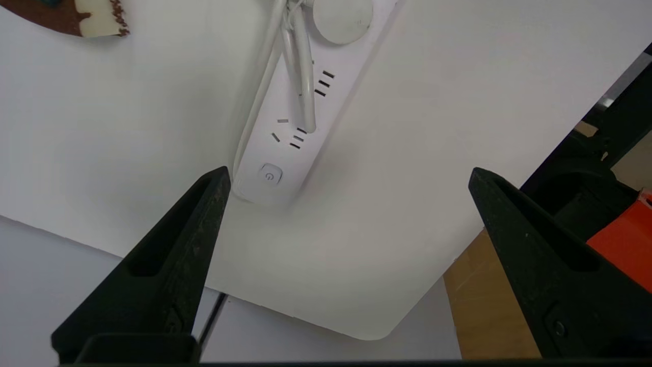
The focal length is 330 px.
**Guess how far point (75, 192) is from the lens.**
Around 32.3 centimetres

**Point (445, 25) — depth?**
Around 20.4 centimetres

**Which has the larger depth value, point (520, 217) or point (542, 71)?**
Point (542, 71)

